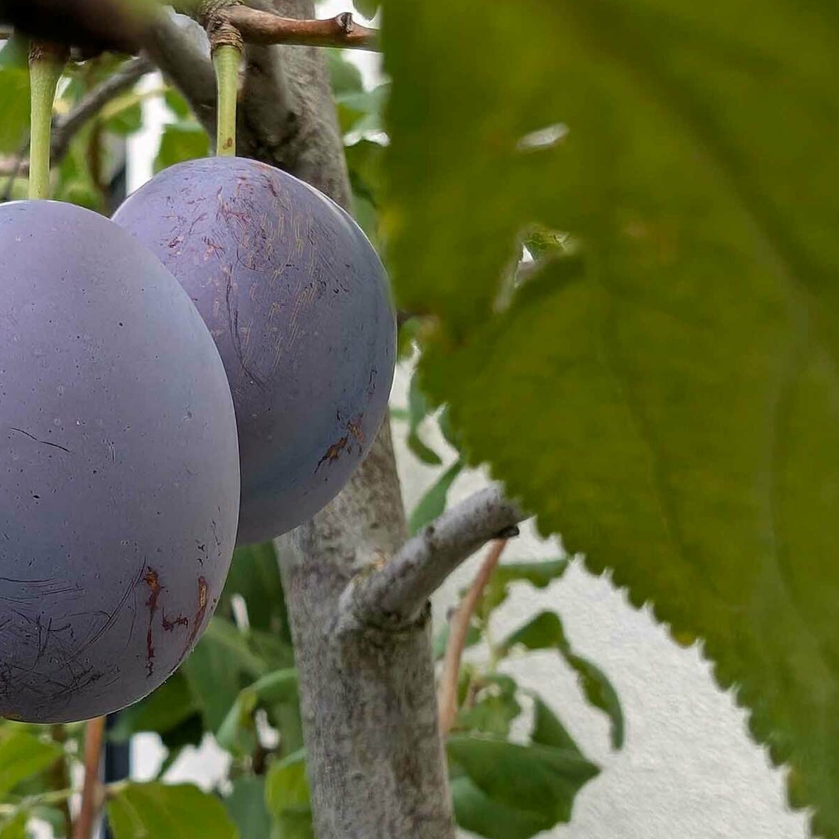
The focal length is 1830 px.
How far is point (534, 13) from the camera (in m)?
0.233
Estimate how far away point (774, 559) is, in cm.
24.4
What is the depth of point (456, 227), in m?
0.242
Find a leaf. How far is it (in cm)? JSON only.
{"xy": [513, 786], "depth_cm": 51.2}
